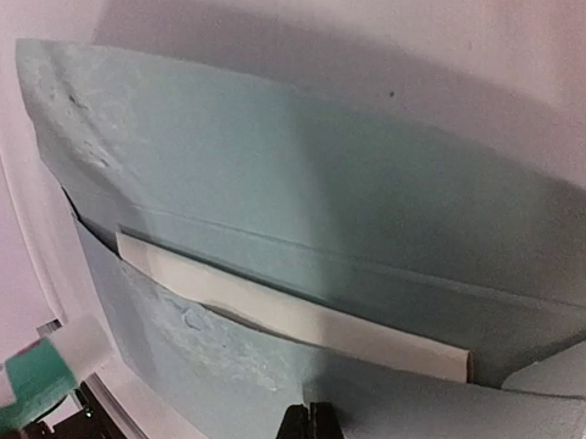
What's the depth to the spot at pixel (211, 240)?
10.0 centimetres
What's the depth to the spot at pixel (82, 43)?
12.7 centimetres
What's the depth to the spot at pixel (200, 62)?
8.1 centimetres
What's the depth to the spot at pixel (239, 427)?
14.2 centimetres
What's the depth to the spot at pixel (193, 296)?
12.0 centimetres
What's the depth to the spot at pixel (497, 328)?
5.4 centimetres
